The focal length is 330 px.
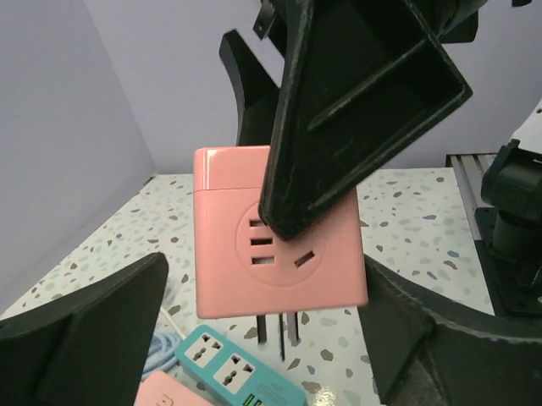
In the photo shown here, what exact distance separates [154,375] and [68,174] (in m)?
0.502

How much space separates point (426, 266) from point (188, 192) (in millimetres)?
528

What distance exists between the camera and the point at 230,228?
0.111 m

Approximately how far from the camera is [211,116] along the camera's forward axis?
0.780m

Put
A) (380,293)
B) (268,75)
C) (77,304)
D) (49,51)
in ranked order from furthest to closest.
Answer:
(49,51)
(268,75)
(380,293)
(77,304)

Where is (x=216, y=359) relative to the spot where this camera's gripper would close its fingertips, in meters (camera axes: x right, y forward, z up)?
(-0.057, 0.208, -0.142)

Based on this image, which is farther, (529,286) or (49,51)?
(49,51)

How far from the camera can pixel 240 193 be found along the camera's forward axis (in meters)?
0.113

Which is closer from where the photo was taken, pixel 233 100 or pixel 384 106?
pixel 384 106

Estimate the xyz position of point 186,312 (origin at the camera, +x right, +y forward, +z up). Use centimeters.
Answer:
(-12.5, 45.9, -14.9)

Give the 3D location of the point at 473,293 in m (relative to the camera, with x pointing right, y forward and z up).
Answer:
(0.241, 0.400, -0.108)

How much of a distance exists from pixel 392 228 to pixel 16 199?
64.7cm

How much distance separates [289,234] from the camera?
10.3 cm

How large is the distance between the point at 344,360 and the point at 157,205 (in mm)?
538

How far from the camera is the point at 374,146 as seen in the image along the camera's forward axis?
4.40 inches

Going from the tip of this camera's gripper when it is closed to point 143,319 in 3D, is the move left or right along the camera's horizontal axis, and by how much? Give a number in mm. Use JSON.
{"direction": "left", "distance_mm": 41}

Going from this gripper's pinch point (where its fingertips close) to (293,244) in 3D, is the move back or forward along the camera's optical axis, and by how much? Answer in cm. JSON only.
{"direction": "back", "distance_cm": 3.8}

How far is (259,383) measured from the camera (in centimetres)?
32.5

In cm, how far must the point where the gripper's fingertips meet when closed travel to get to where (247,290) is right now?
4.0

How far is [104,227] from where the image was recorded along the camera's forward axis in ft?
2.284

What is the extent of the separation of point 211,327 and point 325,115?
38.5 centimetres

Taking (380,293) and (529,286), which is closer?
(380,293)

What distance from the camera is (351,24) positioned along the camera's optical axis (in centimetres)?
11.0

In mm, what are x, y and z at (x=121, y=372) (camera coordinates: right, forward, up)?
(-50, 105, -54)

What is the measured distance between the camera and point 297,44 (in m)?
0.104

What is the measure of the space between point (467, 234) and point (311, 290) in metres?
0.464

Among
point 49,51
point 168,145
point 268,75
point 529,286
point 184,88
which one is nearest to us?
point 268,75
